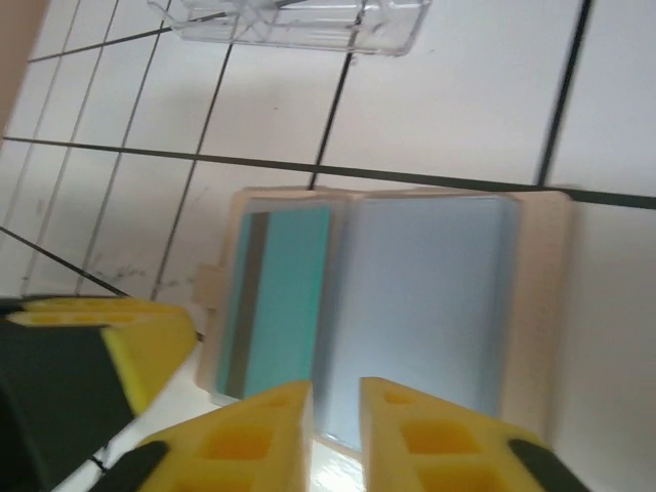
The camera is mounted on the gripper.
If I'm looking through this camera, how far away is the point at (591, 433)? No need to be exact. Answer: 0.12 m
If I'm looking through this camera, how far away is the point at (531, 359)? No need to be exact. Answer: 0.12 m
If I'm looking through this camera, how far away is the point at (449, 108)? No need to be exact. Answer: 0.16 m
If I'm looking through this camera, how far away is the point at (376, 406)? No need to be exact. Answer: 0.07 m
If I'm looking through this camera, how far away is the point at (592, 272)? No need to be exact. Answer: 0.12 m
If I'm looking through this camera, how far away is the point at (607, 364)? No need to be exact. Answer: 0.12 m
